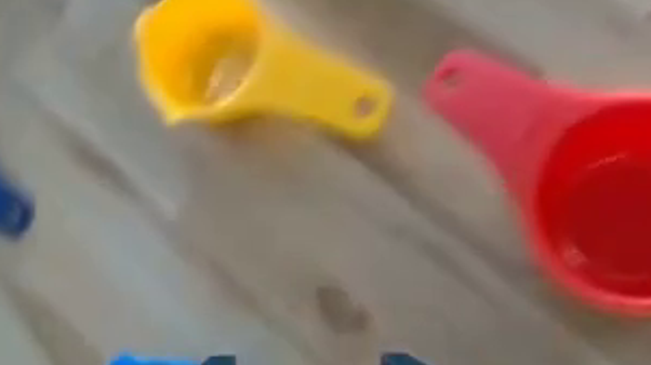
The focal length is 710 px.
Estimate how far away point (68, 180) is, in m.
0.441
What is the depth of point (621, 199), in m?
0.310
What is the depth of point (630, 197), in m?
0.309
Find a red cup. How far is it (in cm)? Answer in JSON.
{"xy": [643, 208], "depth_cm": 30.6}
